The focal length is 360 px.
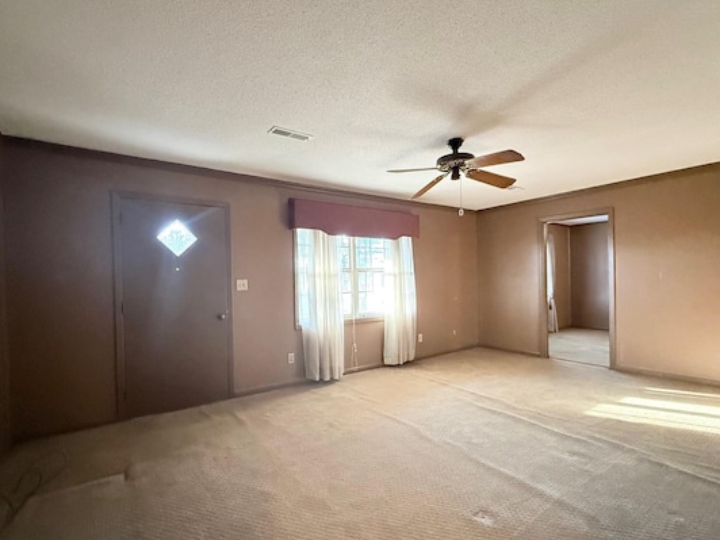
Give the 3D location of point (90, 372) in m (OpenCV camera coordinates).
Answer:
(-2.30, 0.88, 2.92)

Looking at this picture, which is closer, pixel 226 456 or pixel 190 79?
pixel 190 79

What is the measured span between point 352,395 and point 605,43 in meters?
3.31

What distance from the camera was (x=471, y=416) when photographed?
317cm

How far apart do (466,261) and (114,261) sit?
498 cm

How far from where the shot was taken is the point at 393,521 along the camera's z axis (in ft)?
5.94

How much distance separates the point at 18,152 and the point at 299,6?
8.78 ft

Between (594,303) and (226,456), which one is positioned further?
(594,303)

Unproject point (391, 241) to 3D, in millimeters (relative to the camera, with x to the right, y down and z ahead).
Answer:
(427, -381, 5045)

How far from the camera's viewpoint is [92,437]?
2714 millimetres

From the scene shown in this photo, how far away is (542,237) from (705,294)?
6.22 ft

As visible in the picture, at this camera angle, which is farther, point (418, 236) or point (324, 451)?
point (418, 236)

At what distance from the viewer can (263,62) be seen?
1931 millimetres

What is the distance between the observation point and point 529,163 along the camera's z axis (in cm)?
368

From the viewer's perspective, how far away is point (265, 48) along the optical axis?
1.82 meters

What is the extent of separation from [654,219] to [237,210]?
15.4ft

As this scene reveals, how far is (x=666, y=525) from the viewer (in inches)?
71.0

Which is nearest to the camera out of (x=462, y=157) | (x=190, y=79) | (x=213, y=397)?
(x=190, y=79)

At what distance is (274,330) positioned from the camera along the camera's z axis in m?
3.97

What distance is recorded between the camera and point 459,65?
2.02 meters

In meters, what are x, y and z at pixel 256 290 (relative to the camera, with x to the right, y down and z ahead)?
(-1.14, 0.23, 3.87)

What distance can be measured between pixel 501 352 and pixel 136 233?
5.21 m

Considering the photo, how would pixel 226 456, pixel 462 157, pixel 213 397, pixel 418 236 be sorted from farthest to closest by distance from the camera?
pixel 418 236 > pixel 213 397 > pixel 462 157 > pixel 226 456
